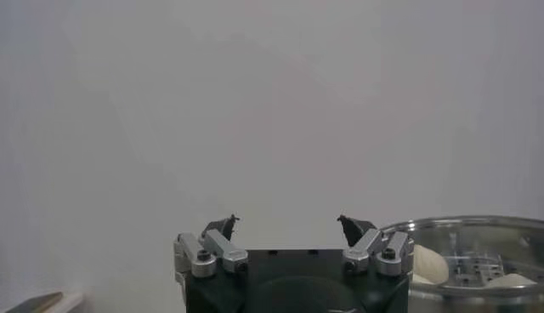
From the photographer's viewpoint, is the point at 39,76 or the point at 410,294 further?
the point at 39,76

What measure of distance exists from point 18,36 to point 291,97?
0.626 meters

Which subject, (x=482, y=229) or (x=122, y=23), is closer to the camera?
(x=482, y=229)

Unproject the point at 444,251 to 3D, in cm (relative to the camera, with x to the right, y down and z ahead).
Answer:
(30.7, 16.8, 49.8)

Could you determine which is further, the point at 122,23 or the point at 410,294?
the point at 122,23

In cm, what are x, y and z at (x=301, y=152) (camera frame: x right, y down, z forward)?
(6.6, -1.2, 66.5)

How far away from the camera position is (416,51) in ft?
2.167

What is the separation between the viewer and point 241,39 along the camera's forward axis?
633 millimetres

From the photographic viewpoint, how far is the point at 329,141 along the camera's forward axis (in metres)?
0.666

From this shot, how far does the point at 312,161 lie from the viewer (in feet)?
2.191

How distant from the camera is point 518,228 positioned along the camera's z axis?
434 millimetres

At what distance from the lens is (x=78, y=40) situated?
623 mm

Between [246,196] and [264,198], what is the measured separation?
4.3 centimetres

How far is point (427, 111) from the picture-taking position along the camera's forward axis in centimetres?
68.2

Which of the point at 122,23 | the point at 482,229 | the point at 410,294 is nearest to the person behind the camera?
the point at 410,294

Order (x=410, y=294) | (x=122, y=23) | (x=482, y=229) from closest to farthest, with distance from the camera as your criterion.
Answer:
(x=410, y=294), (x=482, y=229), (x=122, y=23)

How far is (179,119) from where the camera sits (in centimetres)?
64.8

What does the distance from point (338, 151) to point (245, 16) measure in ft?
1.237

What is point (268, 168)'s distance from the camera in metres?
0.665

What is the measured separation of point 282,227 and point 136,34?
1.828ft

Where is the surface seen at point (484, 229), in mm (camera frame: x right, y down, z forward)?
(360, 121, 470)

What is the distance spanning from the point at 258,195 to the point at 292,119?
0.196m

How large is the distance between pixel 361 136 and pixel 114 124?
22.90 inches
